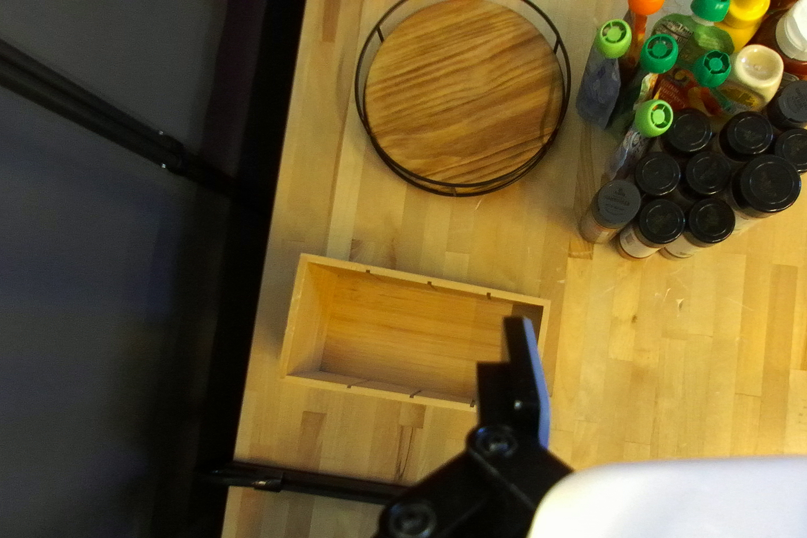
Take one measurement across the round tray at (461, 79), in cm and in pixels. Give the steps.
Real size ≈ 24.7 cm
Opposite edges: (355, 98), (568, 98)
Size in pixels = 568 - 355 = 213 px
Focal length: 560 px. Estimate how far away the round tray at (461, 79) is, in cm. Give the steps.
Distance = focal length × real size / size in pixels = 560 × 24.7 / 213 = 64.9 cm
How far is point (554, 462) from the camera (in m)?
0.100
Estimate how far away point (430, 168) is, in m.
0.636
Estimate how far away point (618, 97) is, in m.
0.573
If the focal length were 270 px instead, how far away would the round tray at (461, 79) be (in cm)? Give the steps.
Distance = focal length × real size / size in pixels = 270 × 24.7 / 213 = 31.3 cm
